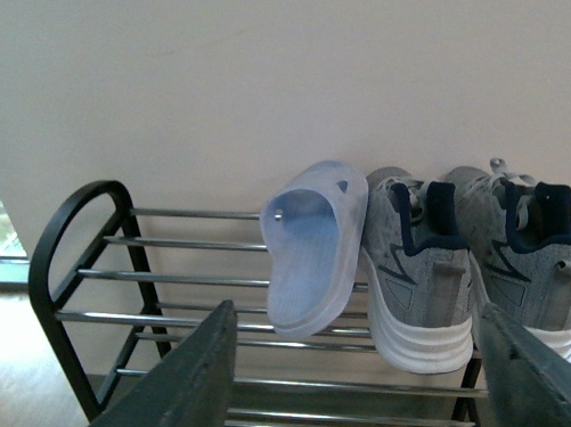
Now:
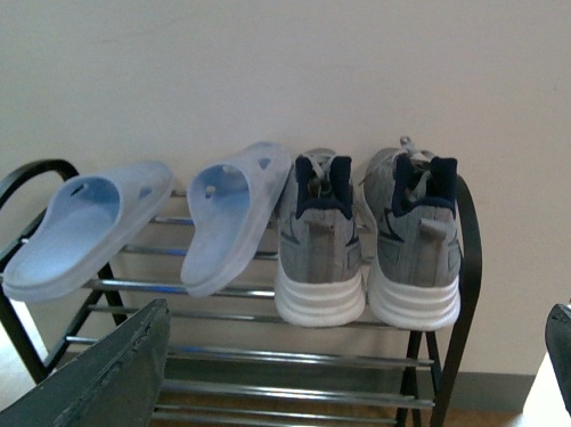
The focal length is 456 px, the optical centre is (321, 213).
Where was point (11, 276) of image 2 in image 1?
moved
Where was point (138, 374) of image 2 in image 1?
on the gripper
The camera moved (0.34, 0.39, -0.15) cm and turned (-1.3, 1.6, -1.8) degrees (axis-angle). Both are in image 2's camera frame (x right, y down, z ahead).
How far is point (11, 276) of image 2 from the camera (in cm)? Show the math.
Match in image 1: it moved, so can't triangulate
Depth: about 39.1 cm
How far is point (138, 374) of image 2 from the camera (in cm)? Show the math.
Match in image 1: it moves with the camera, so can't triangulate
Depth: about 8.3 cm
